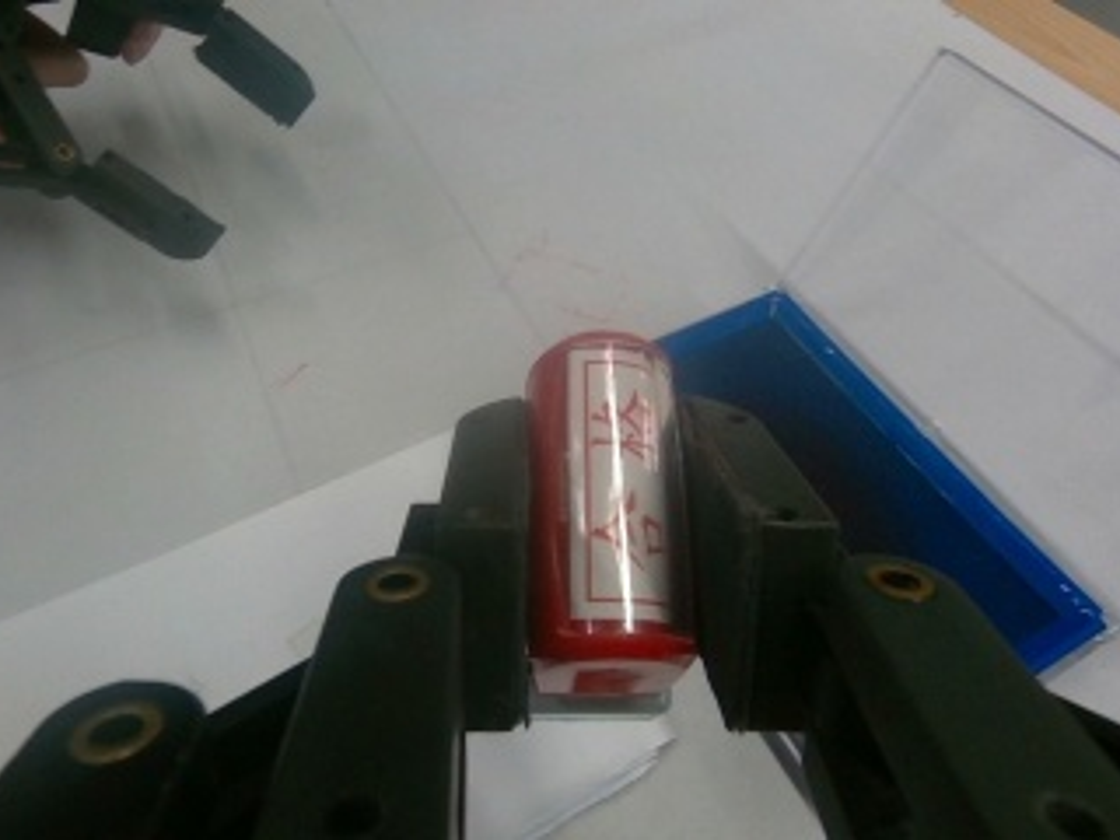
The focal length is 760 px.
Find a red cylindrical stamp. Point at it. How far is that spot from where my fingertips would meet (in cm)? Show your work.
Where the fingertips would meet: pixel (593, 477), depth ≈ 11.2 cm
Red cylindrical stamp: pixel (600, 502), depth ≈ 8.9 cm
Ahead = object depth - fingertip depth = 8.9 - 11.2 = -2.3 cm
Right of the fingertips ≈ -0.1 cm
Down from the fingertips ≈ 0.1 cm
Distance = √(ahead² + right² + down²) = √((-2.3)² + (-0.1)² + 0.1²) = 2.3 cm
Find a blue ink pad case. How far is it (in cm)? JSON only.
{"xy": [915, 509], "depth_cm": 20.7}
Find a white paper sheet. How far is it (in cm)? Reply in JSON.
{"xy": [229, 579], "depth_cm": 20.6}
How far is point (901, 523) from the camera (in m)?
0.204
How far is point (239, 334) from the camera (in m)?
0.263
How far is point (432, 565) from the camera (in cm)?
7.4
